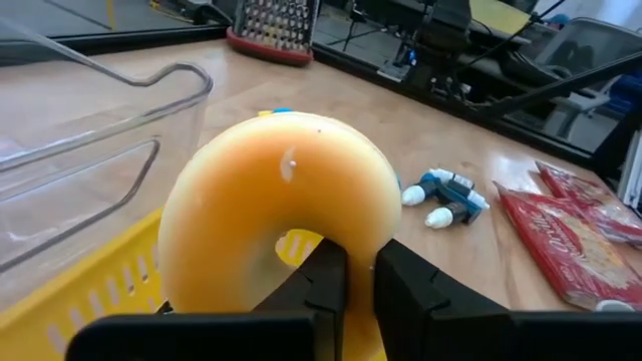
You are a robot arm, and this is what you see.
Suppose the doughnut at [291, 171] and the packet at [592, 276] were aligned directly in front of the lens, one behind the other. Which would hide the other, the packet at [592, 276] or the doughnut at [291, 171]? Format: JSON

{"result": "the doughnut"}

If the robot exchanged the positions of the packet at [592, 276] and the doughnut at [291, 171], would the packet at [592, 276] appear on the left or right of the doughnut at [291, 171]? Format: JSON

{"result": "left"}

To move the yellow basket at [110, 285] away from the middle of the image, do I slide it right or left? Format: JSON

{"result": "left"}

A lid slides in horizontally and hides the packet at [592, 276] only after hiding the doughnut at [291, 171]. From which side of the image does it enter: left or right? Format: JSON

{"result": "left"}

Suppose one were moved onto the camera's line of sight to the other, both keeping their distances. Which of the packet at [592, 276] or the doughnut at [291, 171] would be blocked? Format: JSON

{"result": "the packet"}

